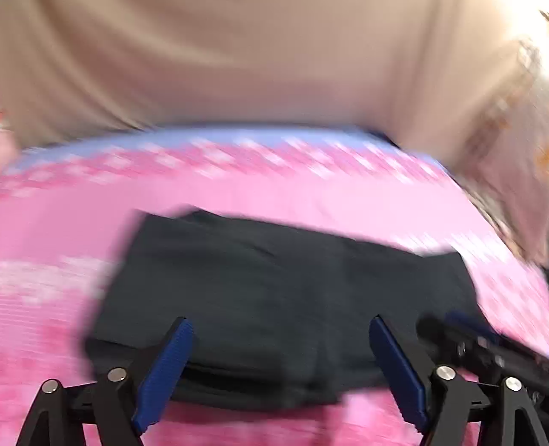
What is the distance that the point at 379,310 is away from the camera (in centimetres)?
24.0

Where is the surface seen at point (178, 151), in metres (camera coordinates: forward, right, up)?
(0.469, -0.183, 0.140)

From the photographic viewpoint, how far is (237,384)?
0.17 m

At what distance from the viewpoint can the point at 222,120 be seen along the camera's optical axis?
0.54 m

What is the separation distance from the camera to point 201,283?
226 millimetres

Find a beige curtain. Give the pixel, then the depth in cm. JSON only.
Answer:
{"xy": [238, 51], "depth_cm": 39.8}

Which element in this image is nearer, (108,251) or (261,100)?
(108,251)

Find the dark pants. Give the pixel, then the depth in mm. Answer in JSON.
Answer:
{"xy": [281, 302], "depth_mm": 226}

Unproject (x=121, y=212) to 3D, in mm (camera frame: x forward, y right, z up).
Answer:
(318, -210, 19)

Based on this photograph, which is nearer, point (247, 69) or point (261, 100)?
point (247, 69)

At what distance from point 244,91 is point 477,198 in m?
0.64

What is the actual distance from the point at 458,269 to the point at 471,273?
4.5 cm

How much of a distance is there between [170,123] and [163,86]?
108 mm

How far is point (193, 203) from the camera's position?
351mm

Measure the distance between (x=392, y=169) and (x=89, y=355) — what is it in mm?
605

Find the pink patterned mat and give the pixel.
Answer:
(47, 242)

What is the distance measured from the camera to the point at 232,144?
1.662 feet

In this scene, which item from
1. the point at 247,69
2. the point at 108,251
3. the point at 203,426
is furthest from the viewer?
the point at 247,69

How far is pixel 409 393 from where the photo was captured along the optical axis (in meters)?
0.06

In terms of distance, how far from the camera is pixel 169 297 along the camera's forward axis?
0.21 m
